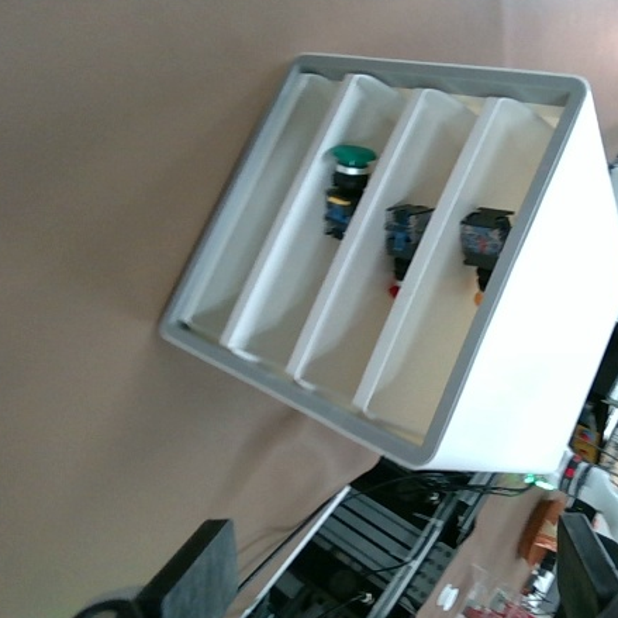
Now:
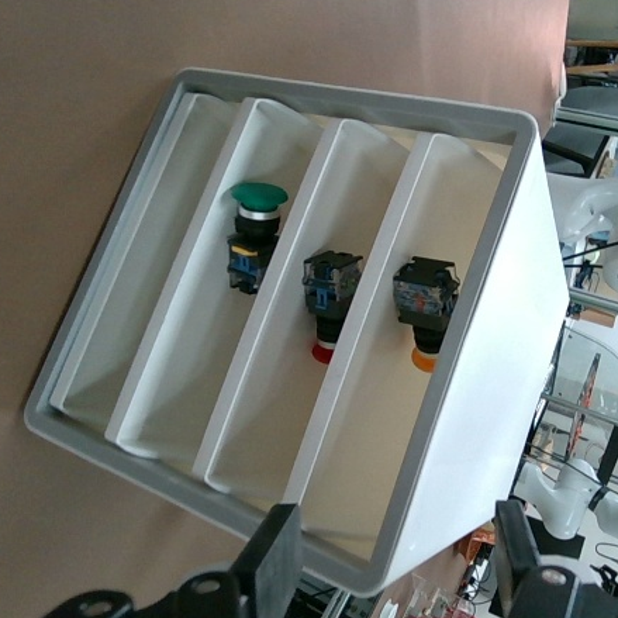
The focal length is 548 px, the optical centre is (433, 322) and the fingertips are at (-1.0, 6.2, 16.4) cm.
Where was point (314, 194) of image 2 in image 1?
[397, 153]
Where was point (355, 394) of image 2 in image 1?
[421, 328]
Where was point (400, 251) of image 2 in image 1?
[467, 201]
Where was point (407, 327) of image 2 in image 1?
[471, 269]
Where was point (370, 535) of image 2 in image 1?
[422, 431]
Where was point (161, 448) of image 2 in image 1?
[262, 357]
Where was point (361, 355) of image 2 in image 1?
[427, 289]
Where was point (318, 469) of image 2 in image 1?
[384, 380]
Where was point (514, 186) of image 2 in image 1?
[565, 137]
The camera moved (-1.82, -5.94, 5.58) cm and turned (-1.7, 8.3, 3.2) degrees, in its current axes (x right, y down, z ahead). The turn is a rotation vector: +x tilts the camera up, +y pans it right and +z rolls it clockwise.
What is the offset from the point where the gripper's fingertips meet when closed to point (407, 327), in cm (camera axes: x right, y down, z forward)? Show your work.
In image 1: (471, 269)
Lens distortion: small
Corrected for the turn = (471, 269) rotated by (1.7, -8.3, -3.2) degrees = (388, 253)
Shift in y = 253 - 327 = -74 px
Pixels from centre = 253 - 322 = -69 px
Depth = (focal length × move down - pixels from centre × move ahead) / shift = (548 × (-5.94) - (-69) × 5.58) / (-74) = (-3255.12 - (-385.02)) / (-74) = -2870.1 / (-74) = 38.8 cm
Right of the camera = (x - centre x) × depth / focal length = (407 - 433) × 38.8 / 548 = -1.8 cm
Down from the camera = (y - centre y) × depth / focal length = (327 - 322) × 38.8 / 548 = 0.4 cm
From the fingertips = (right, down, depth) - fingertips = (-1.8, 0.4, 38.8) - (-1.0, 6.2, 16.4) = (-0.8, -5.8, 22.4) cm
Between the fingers? no
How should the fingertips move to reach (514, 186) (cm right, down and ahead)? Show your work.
In image 1: (565, 137)
Lens distortion: small
Corrected for the turn = (565, 137) rotated by (1.7, -8.3, -3.2) degrees = (474, 118)
Shift in y = 118 - 186 = -68 px
Pixels from centre = 118 - 322 = -204 px
Depth = (focal length × move down - pixels from centre × move ahead) / shift = (548 × (-5.94) - (-204) × 5.58) / (-68) = (-3255.12 - (-1138.32)) / (-68) = -2116.8 / (-68) = 31.1 cm
Right of the camera = (x - centre x) × depth / focal length = (514 - 433) × 31.1 / 548 = 4.6 cm
Down from the camera = (y - centre y) × depth / focal length = (186 - 322) × 31.1 / 548 = -7.7 cm
From the fingertips = (right, down, depth) - fingertips = (4.6, -7.7, 31.1) - (-1.0, 6.2, 16.4) = (5.6, -13.9, 14.7) cm
Between the fingers? no
